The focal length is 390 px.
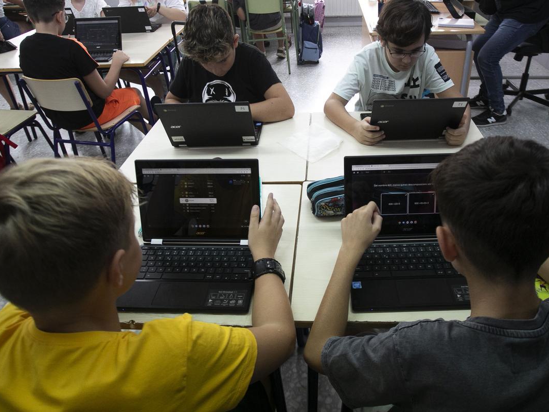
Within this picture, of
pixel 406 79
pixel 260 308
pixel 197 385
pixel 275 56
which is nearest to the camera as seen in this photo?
pixel 197 385

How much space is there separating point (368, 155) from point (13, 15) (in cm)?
644

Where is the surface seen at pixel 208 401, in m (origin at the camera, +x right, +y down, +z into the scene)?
(-0.12, 0.34, 0.69)

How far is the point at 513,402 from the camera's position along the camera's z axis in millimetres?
600

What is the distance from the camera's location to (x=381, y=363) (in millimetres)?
682

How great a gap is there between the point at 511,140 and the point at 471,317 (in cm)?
31

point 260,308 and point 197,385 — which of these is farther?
point 260,308

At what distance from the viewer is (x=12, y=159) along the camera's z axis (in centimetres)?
277

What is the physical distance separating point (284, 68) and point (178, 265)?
13.2 ft

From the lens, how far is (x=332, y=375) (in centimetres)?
75

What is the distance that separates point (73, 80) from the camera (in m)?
2.26

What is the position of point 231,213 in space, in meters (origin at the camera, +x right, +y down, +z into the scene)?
(-0.12, 0.02, 1.11)

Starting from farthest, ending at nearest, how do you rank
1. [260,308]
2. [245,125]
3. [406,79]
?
[406,79]
[245,125]
[260,308]

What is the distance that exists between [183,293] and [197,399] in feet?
1.12

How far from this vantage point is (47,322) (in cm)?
65

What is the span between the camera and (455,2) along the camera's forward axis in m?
3.44

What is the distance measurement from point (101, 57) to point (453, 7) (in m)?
2.88

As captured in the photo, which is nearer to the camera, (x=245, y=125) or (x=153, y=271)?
(x=153, y=271)

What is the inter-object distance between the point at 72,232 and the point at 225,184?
54cm

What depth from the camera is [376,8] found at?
3.66 meters

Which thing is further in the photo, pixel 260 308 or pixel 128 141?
pixel 128 141

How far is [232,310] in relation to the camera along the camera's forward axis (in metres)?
0.94

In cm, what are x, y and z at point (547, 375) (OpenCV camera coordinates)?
(41, 26, 59)
